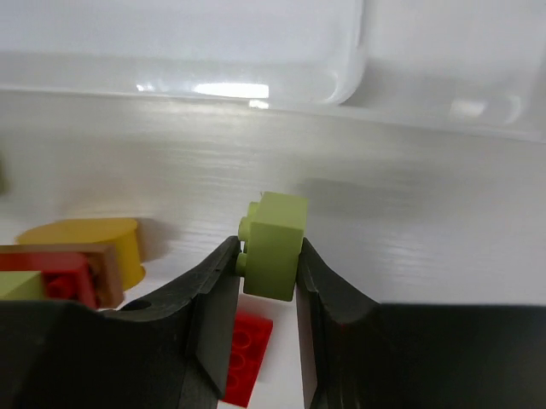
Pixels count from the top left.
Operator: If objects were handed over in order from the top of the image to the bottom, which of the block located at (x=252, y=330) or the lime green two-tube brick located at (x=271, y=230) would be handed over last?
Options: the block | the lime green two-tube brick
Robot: the block
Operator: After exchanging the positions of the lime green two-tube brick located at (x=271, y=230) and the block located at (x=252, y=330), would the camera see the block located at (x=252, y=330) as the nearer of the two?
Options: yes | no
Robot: yes
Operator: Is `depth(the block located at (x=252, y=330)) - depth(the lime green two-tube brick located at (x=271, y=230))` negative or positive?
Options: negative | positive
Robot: positive
